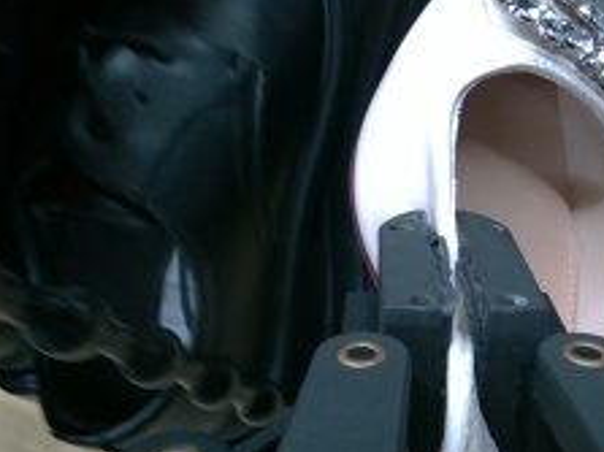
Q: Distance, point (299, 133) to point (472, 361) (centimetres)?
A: About 17.7 centimetres apart.
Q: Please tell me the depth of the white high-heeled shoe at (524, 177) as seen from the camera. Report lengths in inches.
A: Around 6.3 inches.
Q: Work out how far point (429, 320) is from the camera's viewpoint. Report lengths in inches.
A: Point (429, 320) sits about 3.1 inches away.
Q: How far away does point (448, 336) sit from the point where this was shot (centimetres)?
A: Around 7.9 centimetres.
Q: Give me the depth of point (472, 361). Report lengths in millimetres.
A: The camera is 82 millimetres from point (472, 361).
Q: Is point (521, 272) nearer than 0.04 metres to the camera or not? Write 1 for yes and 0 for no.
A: 0
